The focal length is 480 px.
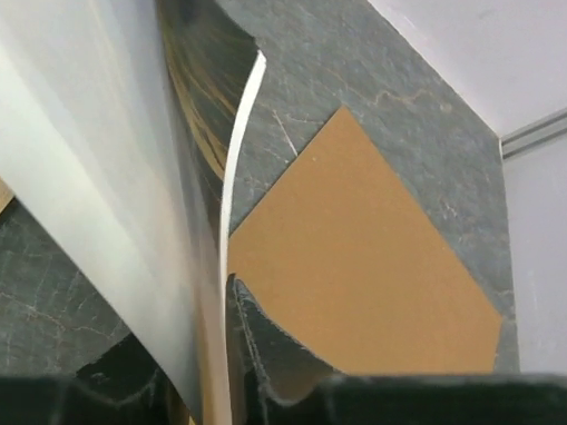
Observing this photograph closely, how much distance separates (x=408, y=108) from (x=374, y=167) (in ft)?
0.472

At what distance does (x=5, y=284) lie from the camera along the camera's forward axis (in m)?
0.230

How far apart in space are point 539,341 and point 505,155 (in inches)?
12.46

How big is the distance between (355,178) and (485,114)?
15.81 inches

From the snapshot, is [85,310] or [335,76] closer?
[85,310]

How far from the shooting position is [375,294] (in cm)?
43.9

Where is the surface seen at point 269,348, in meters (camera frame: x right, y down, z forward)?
(-0.003, 0.025, 0.089)

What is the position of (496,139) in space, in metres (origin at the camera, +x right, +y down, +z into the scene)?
(0.315, -0.108, 0.781)

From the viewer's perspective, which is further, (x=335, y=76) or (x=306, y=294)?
(x=335, y=76)

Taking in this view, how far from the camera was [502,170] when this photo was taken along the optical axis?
31.00 inches

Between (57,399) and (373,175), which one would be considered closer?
(57,399)

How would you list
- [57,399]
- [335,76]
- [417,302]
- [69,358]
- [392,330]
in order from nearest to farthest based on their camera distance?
[57,399], [69,358], [392,330], [417,302], [335,76]

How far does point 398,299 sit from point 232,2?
0.315m

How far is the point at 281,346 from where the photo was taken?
91mm

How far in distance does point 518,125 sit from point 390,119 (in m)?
0.323

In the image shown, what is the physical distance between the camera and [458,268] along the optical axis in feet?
1.812

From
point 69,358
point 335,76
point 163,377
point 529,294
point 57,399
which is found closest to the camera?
point 57,399

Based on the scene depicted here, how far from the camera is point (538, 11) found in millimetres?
662

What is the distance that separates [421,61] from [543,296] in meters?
0.343

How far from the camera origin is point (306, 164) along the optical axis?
43.5 cm

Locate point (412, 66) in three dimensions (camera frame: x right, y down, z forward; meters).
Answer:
(0.165, -0.191, 0.669)

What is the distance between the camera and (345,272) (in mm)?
421

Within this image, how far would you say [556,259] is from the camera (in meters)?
0.664
